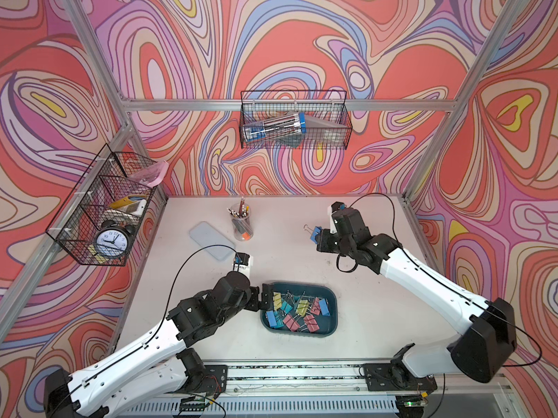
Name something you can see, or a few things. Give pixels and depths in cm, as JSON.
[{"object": "green yellow binder clip", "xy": [302, 306], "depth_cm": 87.2}, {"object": "pink plastic item", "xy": [151, 176], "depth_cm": 78.6}, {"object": "clear tube with pens", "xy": [290, 125], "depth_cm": 79.7}, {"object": "yellow white box", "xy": [136, 204], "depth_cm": 75.4}, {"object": "clear cup with pens", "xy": [240, 215], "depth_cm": 94.5}, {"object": "black alarm clock", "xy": [112, 242], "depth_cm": 68.8}]
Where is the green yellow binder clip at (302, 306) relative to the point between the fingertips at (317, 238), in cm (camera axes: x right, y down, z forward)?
-4.2, 23.3, 4.9
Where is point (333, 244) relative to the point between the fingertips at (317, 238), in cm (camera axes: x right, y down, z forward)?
2.1, 0.6, -12.9
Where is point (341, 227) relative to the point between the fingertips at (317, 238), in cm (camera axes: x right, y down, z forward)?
2.5, -4.2, -20.1
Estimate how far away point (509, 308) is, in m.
0.428
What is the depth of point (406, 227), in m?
1.121
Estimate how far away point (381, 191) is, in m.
1.265
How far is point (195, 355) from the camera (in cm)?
68.2
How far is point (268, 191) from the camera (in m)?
1.249
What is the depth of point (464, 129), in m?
0.918
